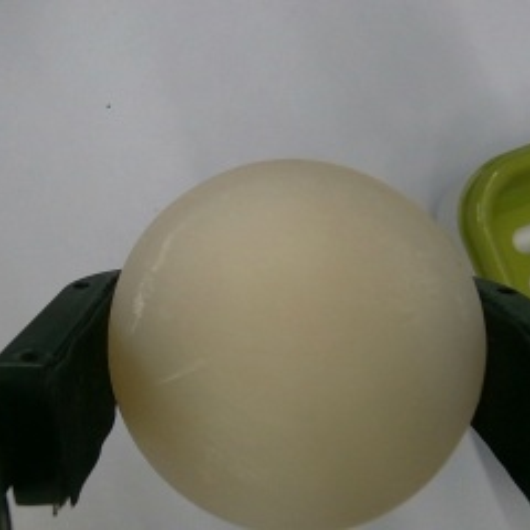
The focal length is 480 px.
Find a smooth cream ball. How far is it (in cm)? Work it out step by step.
Location: (299, 334)
Edge pixels: (109, 345), (484, 345)
Apparent span = 484 - 109 = 375 px
True span: about 6.0 cm
Distance from the camera = focal length * true span / apparent span = 480 * 6.0 / 375 = 7.7 cm
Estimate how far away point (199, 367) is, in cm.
7.3
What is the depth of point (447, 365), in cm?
7.4
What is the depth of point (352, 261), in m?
0.07
